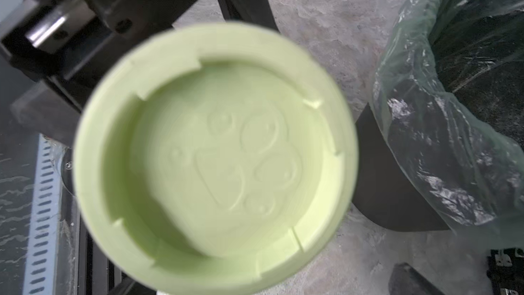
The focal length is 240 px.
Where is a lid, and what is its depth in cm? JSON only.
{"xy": [216, 163], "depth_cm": 7.2}
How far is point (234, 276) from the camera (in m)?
0.074
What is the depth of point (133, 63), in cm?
5.8
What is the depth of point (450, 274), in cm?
34.3
